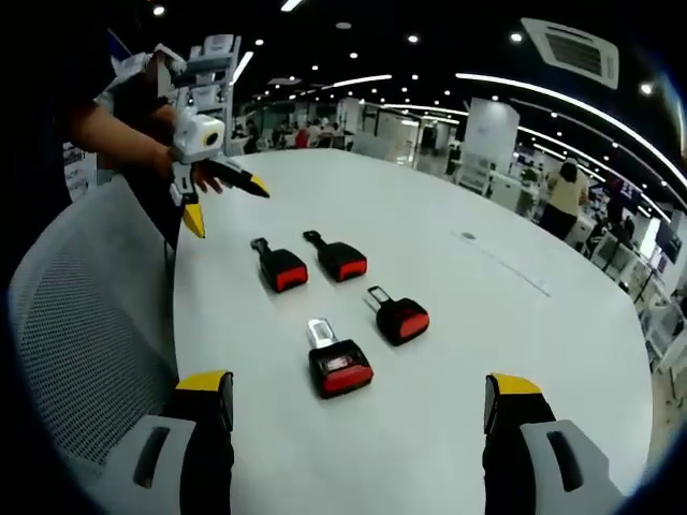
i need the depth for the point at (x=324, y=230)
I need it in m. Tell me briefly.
The depth of the point at (x=324, y=230) is 0.452 m.

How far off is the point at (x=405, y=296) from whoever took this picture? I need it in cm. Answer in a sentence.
The point at (x=405, y=296) lies at roughly 31.0 cm from the camera.

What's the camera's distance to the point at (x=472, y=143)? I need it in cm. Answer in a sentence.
Looking through the camera, the point at (x=472, y=143) is about 420.6 cm away.

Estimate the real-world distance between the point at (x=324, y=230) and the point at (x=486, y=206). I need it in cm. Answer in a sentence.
The segment joining the point at (x=324, y=230) and the point at (x=486, y=206) has a length of 73.7 cm.

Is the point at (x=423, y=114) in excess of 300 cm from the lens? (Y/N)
Y.

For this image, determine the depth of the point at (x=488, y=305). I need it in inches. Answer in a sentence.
The z-distance from the camera to the point at (x=488, y=305) is 12.1 in.

